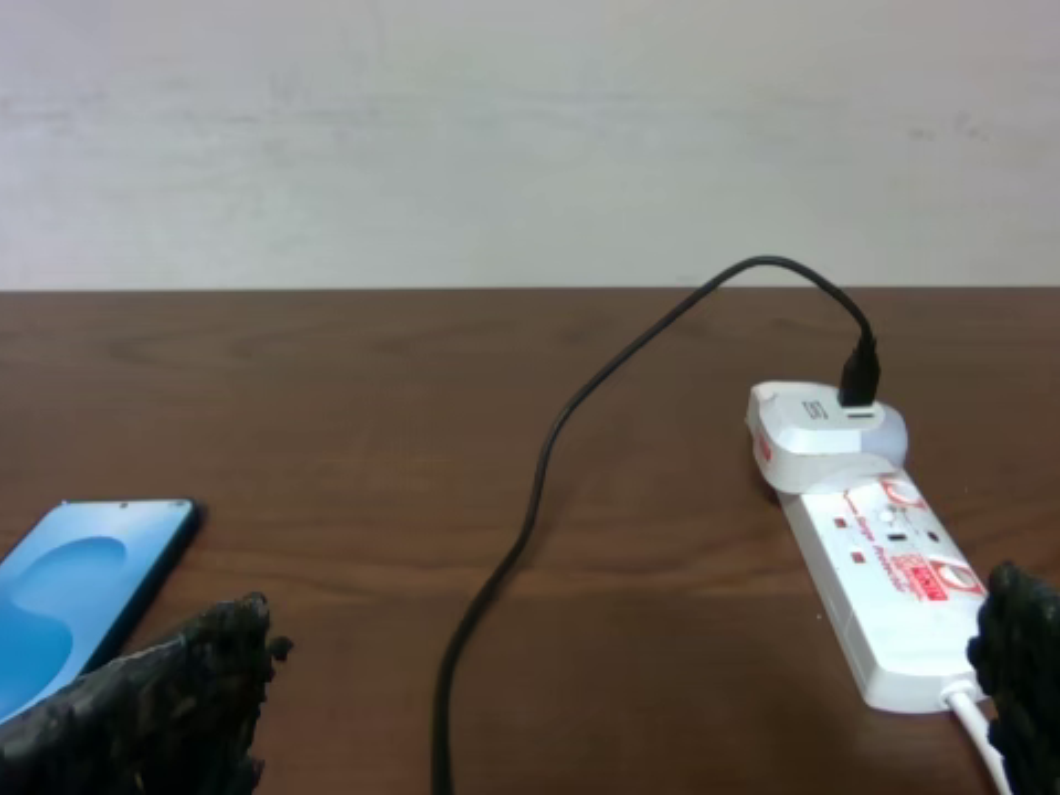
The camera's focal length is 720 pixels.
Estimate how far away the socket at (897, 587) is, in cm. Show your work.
Real size: about 6.4 cm
Endpoints: (828, 617), (964, 559)
Size in pixels = sqrt((964 - 828)^2 + (617 - 559)^2) = 148 px
Distance = focal length * real size / size in pixels = 720 * 6.4 / 148 = 31.1 cm
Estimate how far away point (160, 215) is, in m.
0.567
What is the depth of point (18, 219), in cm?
56.6
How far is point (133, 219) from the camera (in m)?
0.569
